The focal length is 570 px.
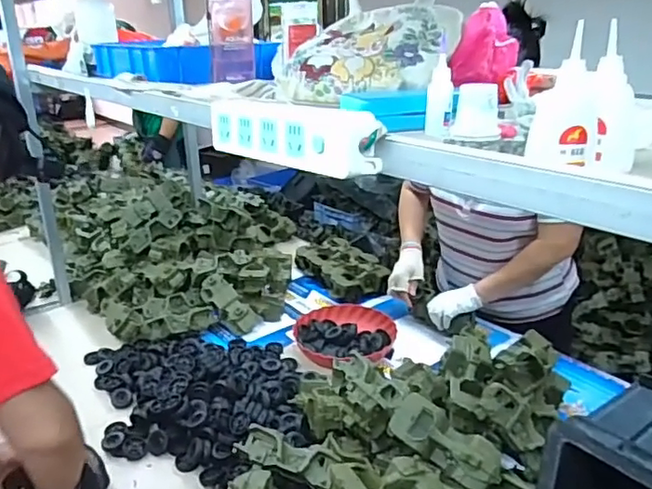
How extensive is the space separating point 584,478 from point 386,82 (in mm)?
547

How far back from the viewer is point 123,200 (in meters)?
1.94

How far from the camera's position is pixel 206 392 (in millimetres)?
1141

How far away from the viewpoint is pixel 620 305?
2319 millimetres

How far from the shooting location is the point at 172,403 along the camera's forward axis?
1.11 metres

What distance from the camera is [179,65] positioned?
1.05 metres

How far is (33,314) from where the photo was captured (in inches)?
61.47

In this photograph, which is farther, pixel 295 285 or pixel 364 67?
pixel 295 285

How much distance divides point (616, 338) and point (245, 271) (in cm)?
155.0

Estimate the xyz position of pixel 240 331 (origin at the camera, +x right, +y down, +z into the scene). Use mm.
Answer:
(-218, 221, 1427)

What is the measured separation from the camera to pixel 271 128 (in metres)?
0.52

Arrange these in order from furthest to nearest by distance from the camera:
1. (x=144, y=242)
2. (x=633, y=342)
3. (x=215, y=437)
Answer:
1. (x=633, y=342)
2. (x=144, y=242)
3. (x=215, y=437)

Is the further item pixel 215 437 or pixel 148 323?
pixel 148 323

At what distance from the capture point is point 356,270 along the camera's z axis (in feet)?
5.50

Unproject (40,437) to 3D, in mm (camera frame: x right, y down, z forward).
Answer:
(-332, 224, 640)

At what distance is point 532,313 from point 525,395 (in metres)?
0.53

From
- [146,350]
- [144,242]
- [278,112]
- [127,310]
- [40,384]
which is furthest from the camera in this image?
[144,242]

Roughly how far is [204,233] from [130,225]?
0.22 meters

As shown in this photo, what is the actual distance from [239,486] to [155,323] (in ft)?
2.12

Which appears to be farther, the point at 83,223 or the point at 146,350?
the point at 83,223

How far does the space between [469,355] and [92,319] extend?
1.04 metres

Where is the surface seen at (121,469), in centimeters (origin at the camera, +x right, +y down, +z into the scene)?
(-37.4, 41.0, 101.4)

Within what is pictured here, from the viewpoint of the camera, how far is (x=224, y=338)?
56.96 inches
